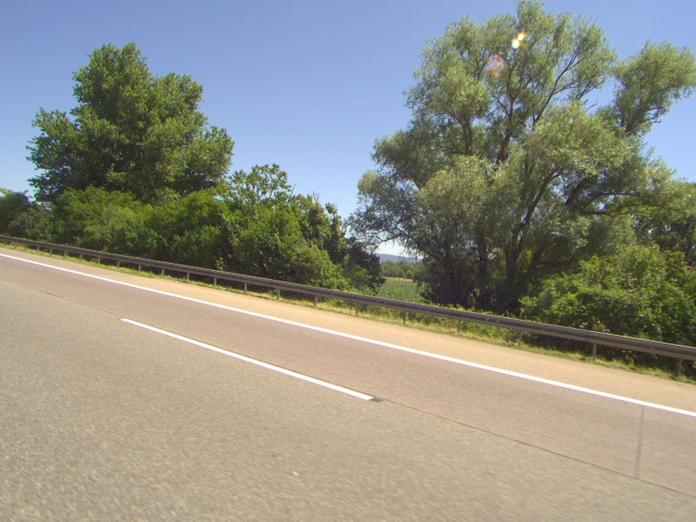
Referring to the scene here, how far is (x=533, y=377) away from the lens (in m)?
8.29

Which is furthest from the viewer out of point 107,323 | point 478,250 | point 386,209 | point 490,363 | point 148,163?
point 148,163

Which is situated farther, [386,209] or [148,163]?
[148,163]

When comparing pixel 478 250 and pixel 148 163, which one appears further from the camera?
pixel 148 163

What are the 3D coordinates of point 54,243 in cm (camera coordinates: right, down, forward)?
(-2154, -123, 3305)

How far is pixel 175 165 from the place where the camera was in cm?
4192

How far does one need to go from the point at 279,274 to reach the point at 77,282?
8328mm

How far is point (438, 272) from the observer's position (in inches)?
1064

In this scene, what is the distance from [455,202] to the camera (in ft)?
60.3

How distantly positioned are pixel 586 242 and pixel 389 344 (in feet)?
40.7

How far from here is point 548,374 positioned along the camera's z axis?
8371mm

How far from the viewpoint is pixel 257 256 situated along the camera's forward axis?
21.3m

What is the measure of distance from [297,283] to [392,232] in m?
8.57

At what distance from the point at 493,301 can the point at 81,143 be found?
40.7m

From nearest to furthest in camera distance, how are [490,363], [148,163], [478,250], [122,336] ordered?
1. [122,336]
2. [490,363]
3. [478,250]
4. [148,163]

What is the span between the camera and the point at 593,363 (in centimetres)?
1097

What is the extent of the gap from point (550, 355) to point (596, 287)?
3351 mm

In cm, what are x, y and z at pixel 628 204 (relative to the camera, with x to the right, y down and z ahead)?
(1394, -270, 2057)

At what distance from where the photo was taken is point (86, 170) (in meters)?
42.6

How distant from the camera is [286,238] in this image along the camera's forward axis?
21.1 meters

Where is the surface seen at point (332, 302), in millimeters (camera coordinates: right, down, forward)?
(-642, 1716, 18649)

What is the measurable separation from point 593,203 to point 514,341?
14.2 metres

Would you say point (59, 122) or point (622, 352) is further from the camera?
point (59, 122)
